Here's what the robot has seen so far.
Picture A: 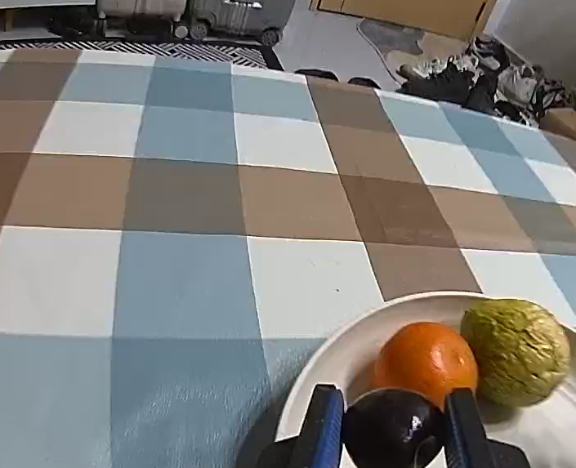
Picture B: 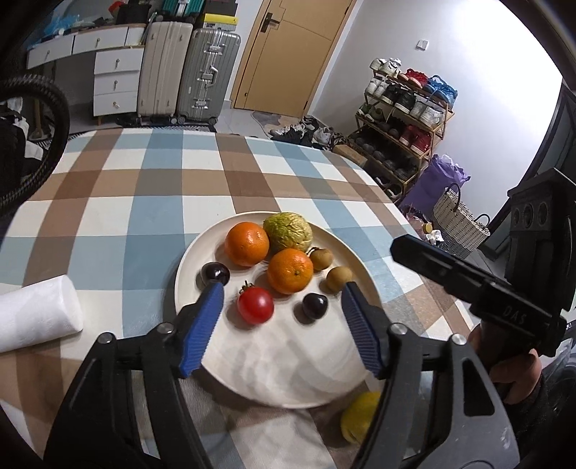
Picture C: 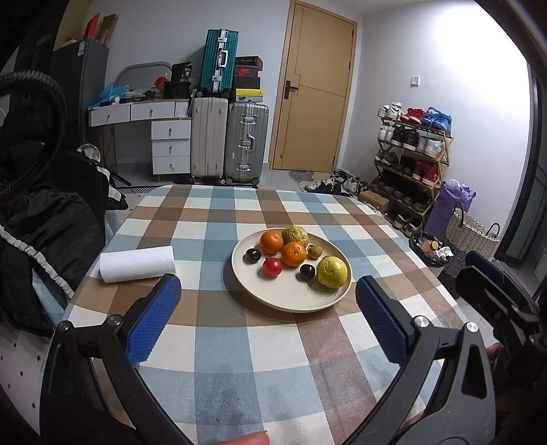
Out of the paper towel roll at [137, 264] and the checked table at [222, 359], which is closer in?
the checked table
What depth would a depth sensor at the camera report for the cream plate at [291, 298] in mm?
approximately 324 millimeters
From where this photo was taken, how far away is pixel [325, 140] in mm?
approximately 2517 millimeters
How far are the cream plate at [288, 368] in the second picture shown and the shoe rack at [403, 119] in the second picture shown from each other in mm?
approximately 1931 millimeters
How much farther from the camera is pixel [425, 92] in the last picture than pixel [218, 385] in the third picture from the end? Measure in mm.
1167 millimeters
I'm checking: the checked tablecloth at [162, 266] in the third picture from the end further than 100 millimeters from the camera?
yes
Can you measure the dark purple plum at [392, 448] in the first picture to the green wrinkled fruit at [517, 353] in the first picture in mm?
approximately 122 millimeters
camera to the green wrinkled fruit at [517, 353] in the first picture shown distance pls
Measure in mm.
approximately 201 millimeters
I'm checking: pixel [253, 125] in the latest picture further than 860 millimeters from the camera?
yes
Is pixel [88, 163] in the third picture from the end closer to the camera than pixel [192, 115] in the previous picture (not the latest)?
yes
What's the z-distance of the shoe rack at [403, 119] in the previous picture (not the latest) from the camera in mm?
approximately 1474 millimeters
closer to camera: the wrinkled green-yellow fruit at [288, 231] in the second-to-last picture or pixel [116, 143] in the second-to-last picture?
the wrinkled green-yellow fruit at [288, 231] in the second-to-last picture
